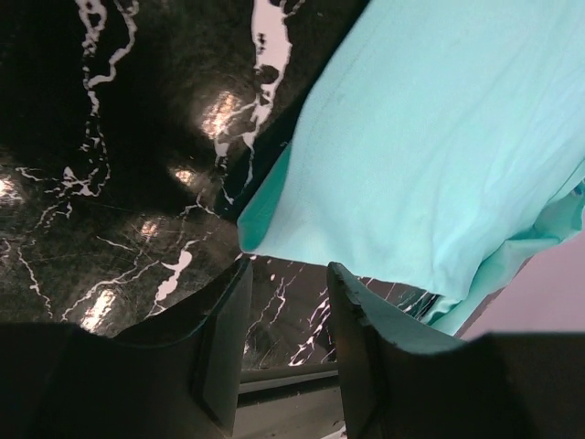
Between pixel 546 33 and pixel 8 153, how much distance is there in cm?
30.0

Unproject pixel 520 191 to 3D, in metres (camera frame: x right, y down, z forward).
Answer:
(0.254, -0.035, 0.396)

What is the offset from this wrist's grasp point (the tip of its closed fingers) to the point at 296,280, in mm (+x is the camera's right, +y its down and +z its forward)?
(4, 17, 76)

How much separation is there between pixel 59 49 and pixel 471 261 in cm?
43.6

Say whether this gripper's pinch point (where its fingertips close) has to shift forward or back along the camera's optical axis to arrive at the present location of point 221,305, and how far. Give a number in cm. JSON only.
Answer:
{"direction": "back", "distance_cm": 5.5}

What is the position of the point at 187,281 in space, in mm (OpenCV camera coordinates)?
(-50, 27, 168)

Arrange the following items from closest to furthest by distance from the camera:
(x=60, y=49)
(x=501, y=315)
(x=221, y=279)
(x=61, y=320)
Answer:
1. (x=60, y=49)
2. (x=221, y=279)
3. (x=61, y=320)
4. (x=501, y=315)

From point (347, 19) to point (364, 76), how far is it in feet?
0.086

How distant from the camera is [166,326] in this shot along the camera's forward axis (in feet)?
0.257

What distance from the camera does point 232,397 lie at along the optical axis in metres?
0.106

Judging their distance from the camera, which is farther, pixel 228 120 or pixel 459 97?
pixel 459 97

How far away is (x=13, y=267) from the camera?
0.380 feet

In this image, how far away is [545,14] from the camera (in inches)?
8.63

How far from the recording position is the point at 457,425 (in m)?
0.039

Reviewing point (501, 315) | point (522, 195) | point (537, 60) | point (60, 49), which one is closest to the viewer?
point (60, 49)

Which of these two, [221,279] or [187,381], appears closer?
[187,381]

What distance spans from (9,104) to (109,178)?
3.3cm

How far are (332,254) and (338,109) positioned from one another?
0.086 metres

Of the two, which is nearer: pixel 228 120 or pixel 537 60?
pixel 228 120

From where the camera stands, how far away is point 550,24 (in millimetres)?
229

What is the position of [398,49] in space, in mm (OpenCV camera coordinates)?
(47, -78, 160)

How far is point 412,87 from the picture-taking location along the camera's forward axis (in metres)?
0.183

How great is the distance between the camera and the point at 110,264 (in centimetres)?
13.7

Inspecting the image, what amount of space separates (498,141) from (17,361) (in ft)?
1.068

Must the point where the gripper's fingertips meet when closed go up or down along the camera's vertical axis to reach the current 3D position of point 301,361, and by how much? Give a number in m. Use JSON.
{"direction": "down", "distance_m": 0.100}

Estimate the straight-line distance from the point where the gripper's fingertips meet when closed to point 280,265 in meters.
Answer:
0.057

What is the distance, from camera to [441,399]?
0.139 feet
